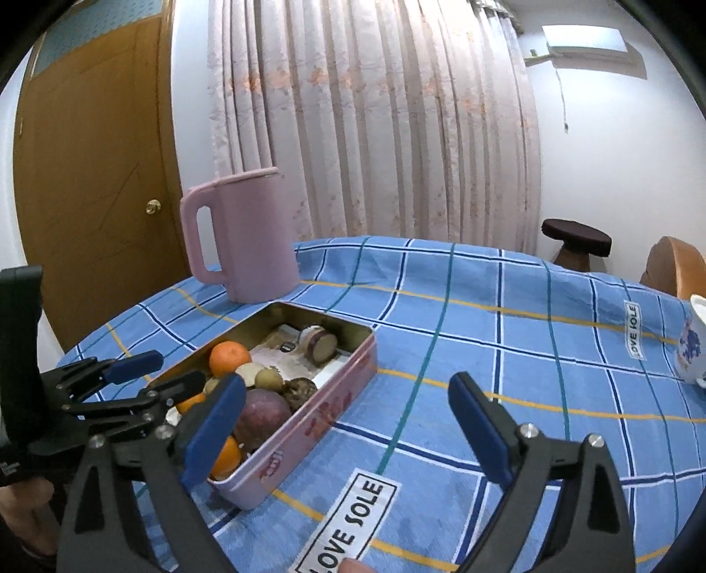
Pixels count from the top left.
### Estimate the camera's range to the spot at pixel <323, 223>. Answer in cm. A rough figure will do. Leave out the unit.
112

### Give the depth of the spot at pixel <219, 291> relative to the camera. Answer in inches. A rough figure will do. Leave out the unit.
19

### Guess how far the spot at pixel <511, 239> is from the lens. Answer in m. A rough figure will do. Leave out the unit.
1.84

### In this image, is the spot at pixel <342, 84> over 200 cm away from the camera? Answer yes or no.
No

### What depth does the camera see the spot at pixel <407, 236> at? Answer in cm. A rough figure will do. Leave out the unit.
137

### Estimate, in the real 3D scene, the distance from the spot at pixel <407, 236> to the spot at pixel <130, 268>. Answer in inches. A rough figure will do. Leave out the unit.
52

